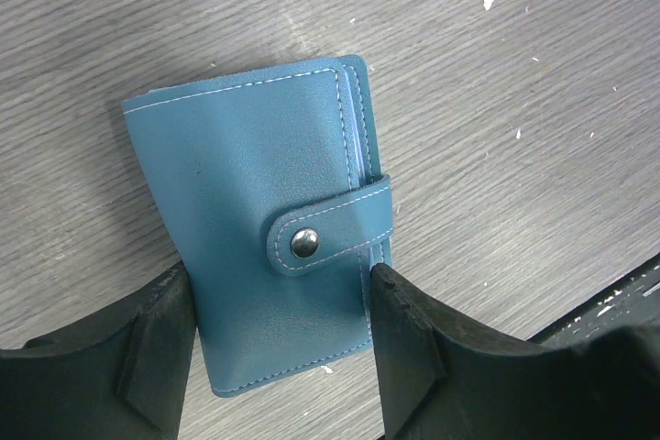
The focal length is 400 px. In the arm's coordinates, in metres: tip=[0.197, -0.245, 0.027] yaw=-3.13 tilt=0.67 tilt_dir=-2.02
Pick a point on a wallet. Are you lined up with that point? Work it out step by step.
Wallet: at (266, 229)
Where the gripper would land if lowered straight down: (281, 270)
Error right in the image ≈ -0.011 m
Error up in the image ≈ 0.022 m
Image right, in the arm's axes = (cos(yaw), sin(yaw)) = (cos(-3.13), sin(-3.13)) = (-1.000, -0.012)
Image up, in the arm's axes = (-sin(yaw), cos(yaw)) = (0.012, -1.000)
Move = error right × image right + error up × image up = -0.011 × (-1.000, -0.012) + 0.022 × (0.012, -1.000) = (0.011, -0.022) m
Goal = tip + move = (0.197, -0.245) + (0.011, -0.022) = (0.208, -0.267) m
Distance to move = √(0.011² + (-0.022)²) = 0.025 m
Lined up (within 0.02 m)? 0.025 ≥ 0.02, so no
